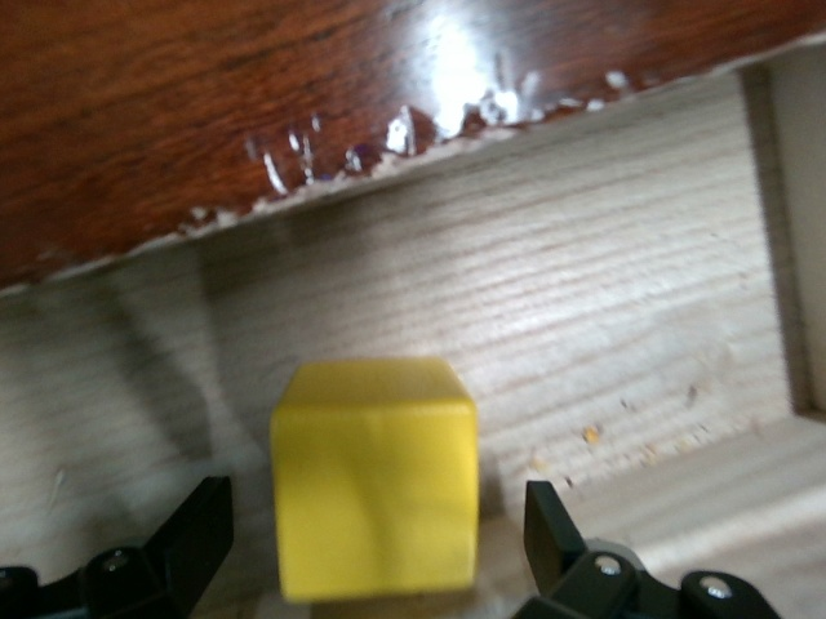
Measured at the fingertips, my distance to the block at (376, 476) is 1.9 in.
